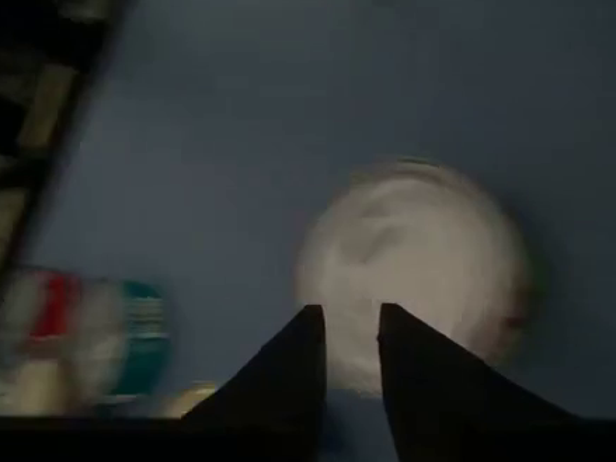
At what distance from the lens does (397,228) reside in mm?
174

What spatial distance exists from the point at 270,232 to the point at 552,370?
0.530 feet

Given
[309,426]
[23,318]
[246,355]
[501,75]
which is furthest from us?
[23,318]

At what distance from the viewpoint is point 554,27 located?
180 millimetres

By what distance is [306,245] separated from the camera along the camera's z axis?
0.799 ft

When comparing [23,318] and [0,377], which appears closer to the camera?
[23,318]

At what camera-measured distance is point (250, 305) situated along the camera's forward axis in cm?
26.3

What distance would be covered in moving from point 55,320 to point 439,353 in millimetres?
412

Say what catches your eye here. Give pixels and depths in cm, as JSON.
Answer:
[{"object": "silver-topped tin", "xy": [359, 364], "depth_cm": 17.3}]

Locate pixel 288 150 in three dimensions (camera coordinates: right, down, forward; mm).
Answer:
(-12, -47, 271)

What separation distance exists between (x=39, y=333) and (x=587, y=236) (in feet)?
1.376

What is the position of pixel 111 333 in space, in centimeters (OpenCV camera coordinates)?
(-12.9, 6.7, 29.6)

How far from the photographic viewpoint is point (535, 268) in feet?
0.539

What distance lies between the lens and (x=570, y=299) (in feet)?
0.506

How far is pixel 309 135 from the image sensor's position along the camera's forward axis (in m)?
0.262

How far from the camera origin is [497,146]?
0.607 ft

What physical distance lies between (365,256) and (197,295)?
0.157 m

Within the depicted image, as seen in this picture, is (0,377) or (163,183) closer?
(163,183)
